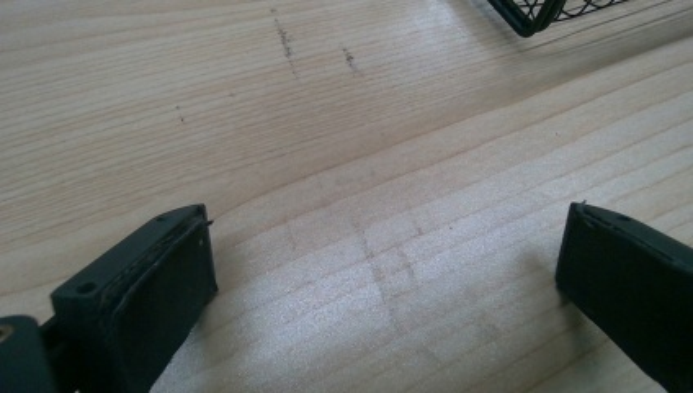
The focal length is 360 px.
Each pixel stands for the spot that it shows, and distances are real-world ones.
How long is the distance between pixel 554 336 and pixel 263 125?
4.20 inches

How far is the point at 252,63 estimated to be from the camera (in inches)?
5.31

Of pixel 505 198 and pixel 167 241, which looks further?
pixel 505 198

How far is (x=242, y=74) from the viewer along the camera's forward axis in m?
0.132

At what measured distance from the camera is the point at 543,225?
0.104 m

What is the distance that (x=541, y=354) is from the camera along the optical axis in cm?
8.9

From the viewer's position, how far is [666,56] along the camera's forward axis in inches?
5.25

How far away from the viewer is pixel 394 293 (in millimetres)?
97

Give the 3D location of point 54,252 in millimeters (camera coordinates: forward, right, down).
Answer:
(103, -85, 16)

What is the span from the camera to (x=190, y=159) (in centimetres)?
11.6

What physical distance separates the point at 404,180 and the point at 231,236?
5.5 cm

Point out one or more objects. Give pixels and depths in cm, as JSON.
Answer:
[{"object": "basket", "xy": [532, 17], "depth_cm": 12.7}]

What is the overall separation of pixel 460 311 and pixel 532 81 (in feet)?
0.293

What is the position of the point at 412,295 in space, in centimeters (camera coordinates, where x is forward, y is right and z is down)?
(9.6, 1.8, 2.7)

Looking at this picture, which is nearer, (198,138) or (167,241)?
(167,241)

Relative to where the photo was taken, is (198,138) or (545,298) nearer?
(545,298)

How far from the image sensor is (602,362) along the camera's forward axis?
0.088 meters
